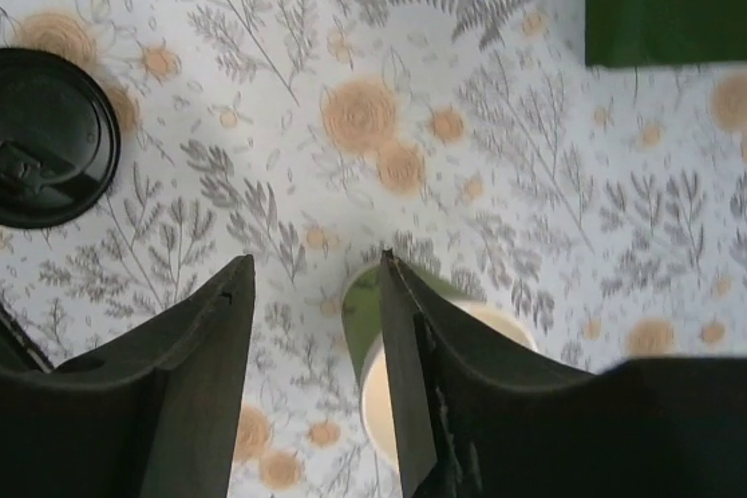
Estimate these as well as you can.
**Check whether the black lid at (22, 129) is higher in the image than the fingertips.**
yes

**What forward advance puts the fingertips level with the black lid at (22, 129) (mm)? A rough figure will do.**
123

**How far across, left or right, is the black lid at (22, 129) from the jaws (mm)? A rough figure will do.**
left 157

